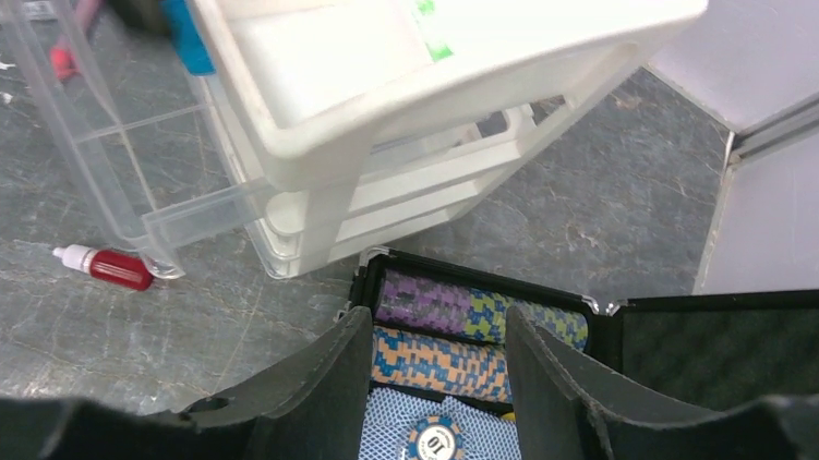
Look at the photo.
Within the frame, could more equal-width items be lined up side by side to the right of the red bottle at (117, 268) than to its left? yes
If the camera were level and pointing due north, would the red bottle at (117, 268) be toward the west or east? west
